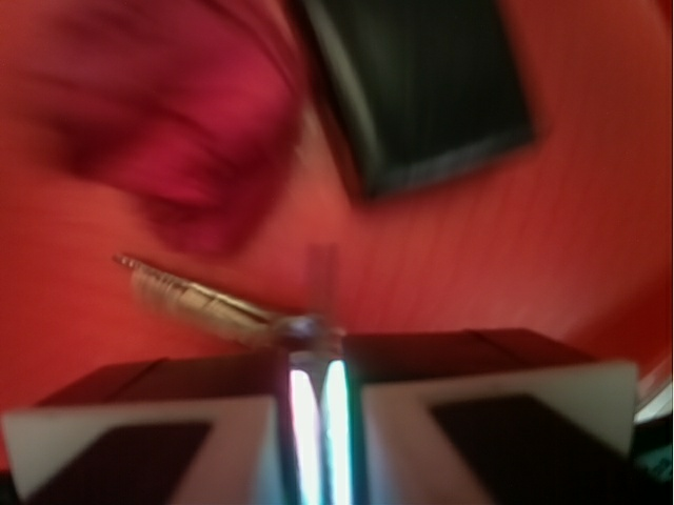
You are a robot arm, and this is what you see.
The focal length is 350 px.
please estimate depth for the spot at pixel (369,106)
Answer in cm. 7.2
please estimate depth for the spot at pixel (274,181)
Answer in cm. 9.1
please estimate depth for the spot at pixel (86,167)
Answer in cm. 8.8
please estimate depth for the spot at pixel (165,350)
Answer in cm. 9.7
